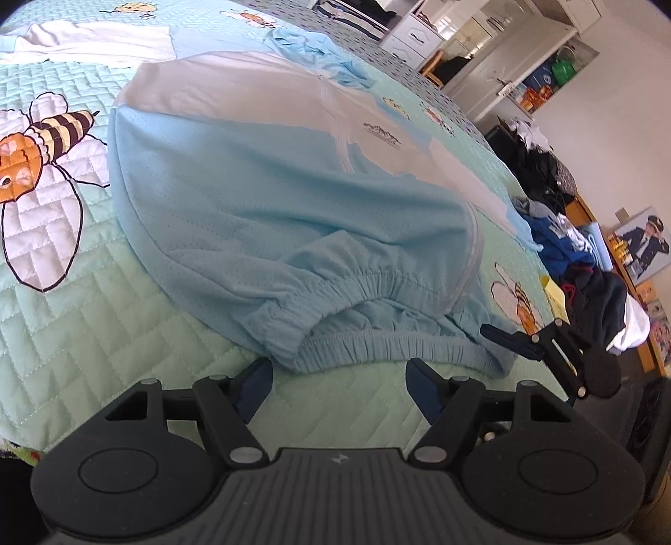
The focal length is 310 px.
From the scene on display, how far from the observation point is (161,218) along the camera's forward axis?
0.16 metres

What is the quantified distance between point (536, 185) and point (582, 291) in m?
1.39

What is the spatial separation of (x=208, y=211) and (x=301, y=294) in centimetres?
8.0

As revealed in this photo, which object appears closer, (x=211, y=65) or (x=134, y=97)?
(x=134, y=97)

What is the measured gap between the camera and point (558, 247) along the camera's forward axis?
2.162ft

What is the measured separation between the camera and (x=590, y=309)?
0.58m

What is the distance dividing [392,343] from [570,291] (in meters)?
0.68

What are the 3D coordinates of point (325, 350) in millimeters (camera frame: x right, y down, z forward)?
(-7, 34, 175)

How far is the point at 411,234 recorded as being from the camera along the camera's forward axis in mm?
225

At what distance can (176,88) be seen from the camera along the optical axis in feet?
0.73

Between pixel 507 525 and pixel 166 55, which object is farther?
pixel 166 55

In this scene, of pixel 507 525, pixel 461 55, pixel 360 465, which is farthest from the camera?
pixel 461 55

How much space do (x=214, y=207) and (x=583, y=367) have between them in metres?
0.29

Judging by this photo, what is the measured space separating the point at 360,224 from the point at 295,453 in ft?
0.60

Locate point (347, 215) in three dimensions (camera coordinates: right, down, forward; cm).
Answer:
(0.6, -5.4, 22.3)

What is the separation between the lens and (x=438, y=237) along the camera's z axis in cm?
22.5

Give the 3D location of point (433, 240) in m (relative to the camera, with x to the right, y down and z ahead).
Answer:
(0.070, -0.038, 0.226)

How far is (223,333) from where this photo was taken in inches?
5.99

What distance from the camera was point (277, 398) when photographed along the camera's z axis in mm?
152

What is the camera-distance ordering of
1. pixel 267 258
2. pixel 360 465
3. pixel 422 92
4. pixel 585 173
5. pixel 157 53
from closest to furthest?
pixel 360 465, pixel 267 258, pixel 157 53, pixel 422 92, pixel 585 173

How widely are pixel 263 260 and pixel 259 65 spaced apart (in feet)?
1.10

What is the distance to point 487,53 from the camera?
7.772 ft

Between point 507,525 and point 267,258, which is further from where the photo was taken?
point 267,258
